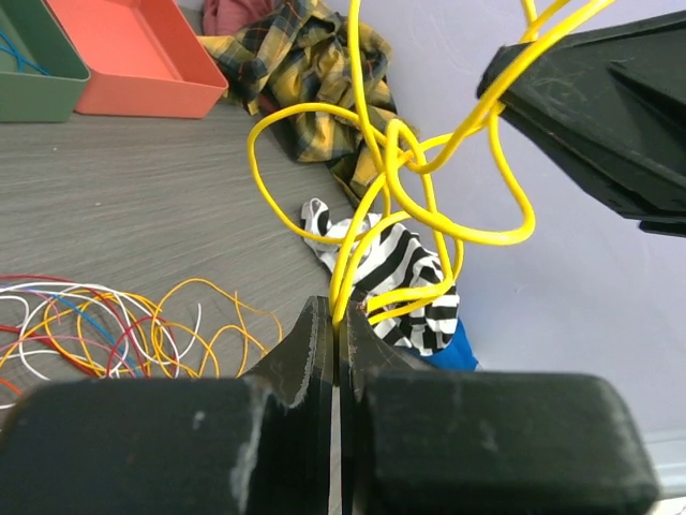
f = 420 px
Along the camera's viewing axis, the point at (641, 191) is 13.5 centimetres out.
The photo places the point at (486, 204) at a depth of 67.5 centimetres.
The range from the camera to the point at (480, 58) is 62.5 centimetres.
The point at (576, 128) and the point at (72, 189) sit about 40.2 centimetres from each other.
Compared with the point at (576, 128), the point at (276, 250) is farther from the lens by 39.8 centimetres.
A straight line from the point at (480, 58) to the point at (641, 191) would be 57.5 centimetres long.
